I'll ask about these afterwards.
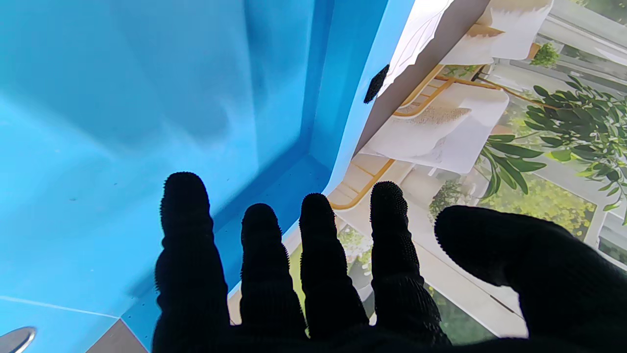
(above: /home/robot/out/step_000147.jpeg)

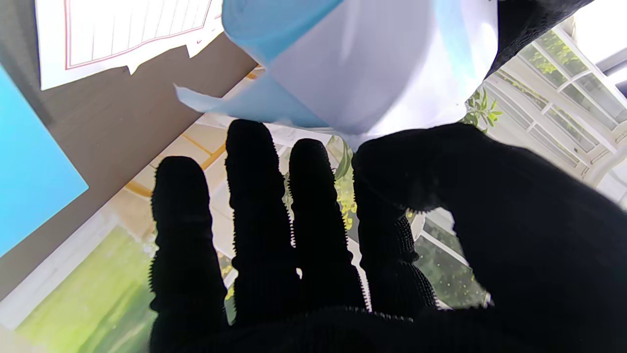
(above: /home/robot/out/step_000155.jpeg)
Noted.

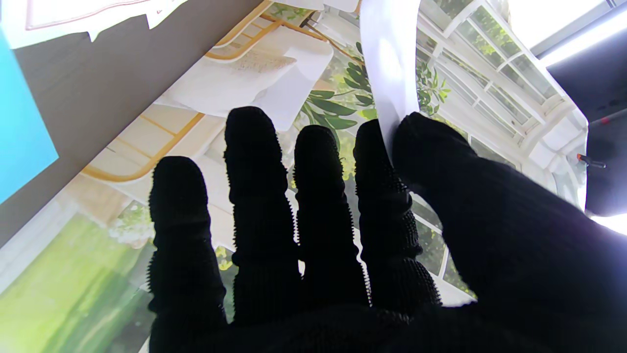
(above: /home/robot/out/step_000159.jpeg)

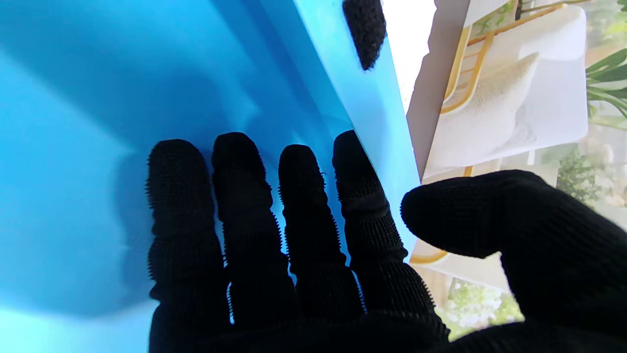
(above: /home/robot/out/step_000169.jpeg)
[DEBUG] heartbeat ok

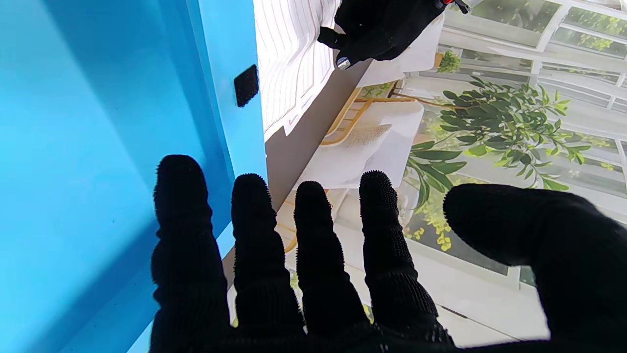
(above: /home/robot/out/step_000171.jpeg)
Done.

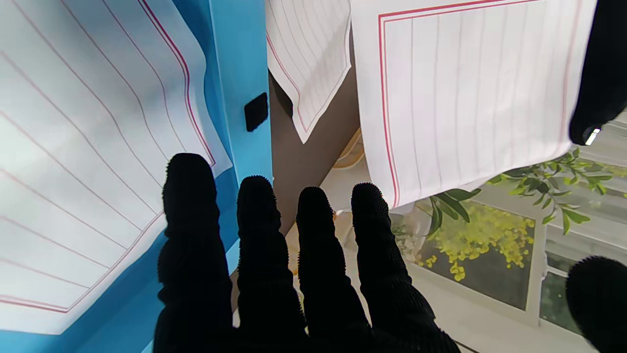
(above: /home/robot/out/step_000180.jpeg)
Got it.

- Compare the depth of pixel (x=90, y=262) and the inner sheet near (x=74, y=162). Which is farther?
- Pixel (x=90, y=262).
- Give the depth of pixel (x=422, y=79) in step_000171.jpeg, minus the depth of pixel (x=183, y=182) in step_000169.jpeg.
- 70.6 centimetres.
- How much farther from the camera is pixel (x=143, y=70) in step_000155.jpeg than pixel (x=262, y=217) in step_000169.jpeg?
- 17.6 centimetres.
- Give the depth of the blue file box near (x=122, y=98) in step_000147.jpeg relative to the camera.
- 10.9 centimetres.
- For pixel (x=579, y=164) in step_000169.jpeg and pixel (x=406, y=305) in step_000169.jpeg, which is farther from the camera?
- Pixel (x=579, y=164) in step_000169.jpeg.
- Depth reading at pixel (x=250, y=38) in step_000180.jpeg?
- 15.6 centimetres.
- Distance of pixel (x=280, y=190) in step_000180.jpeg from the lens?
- 45.7 centimetres.
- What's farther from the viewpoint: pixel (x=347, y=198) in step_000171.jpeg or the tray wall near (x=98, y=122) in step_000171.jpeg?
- Pixel (x=347, y=198) in step_000171.jpeg.
